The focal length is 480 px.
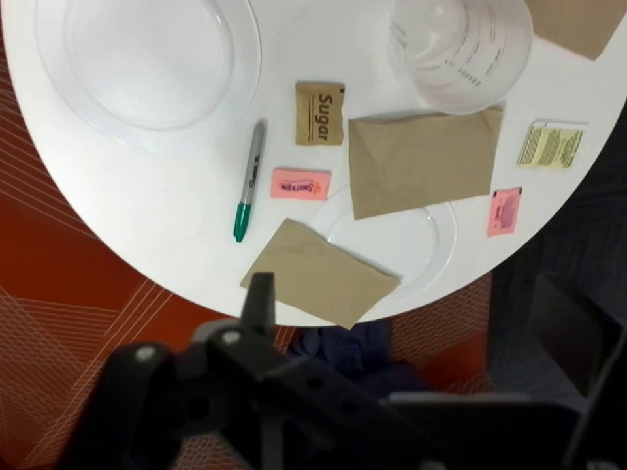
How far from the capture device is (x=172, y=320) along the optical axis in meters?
0.890

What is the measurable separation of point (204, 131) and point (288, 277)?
7.88 inches

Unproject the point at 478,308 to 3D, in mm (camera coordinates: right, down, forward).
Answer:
(370, 165, 1078)

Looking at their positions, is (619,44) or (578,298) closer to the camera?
(578,298)

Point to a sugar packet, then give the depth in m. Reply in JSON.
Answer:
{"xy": [319, 113], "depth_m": 0.470}

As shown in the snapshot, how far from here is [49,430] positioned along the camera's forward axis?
1002 mm

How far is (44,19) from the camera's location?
0.378 meters

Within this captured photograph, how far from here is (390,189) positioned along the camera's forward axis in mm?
525

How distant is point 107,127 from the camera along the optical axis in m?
0.452

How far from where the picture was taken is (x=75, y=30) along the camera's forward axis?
1.285 feet

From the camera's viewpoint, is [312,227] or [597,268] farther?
[597,268]

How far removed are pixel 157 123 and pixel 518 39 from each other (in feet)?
1.049

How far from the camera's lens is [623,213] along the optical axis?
5.182 ft

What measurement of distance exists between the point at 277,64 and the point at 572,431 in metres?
0.417

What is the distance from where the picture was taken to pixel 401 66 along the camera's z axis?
44.4 centimetres

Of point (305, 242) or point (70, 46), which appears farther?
point (305, 242)

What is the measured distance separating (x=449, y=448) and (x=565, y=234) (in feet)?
5.621

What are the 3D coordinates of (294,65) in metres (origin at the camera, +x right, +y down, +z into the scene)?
(-0.017, -0.158, 0.446)
